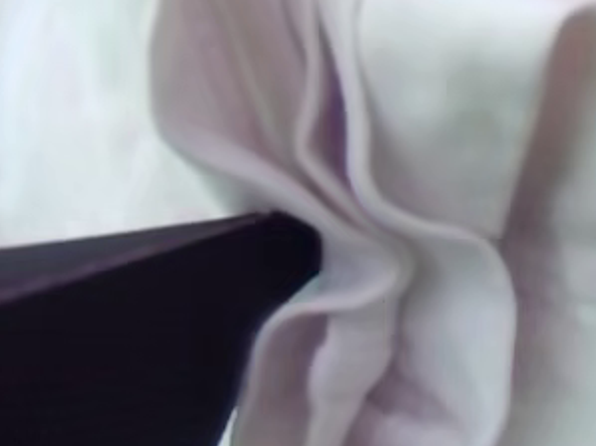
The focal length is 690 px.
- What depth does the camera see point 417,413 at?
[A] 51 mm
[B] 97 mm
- [B] 97 mm
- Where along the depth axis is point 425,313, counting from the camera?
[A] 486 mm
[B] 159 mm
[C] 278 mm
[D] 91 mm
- [D] 91 mm
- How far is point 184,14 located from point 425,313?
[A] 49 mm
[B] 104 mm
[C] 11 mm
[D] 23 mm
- [A] 49 mm
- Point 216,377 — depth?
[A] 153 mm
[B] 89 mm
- [B] 89 mm
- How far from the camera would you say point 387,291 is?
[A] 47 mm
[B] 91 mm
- [B] 91 mm
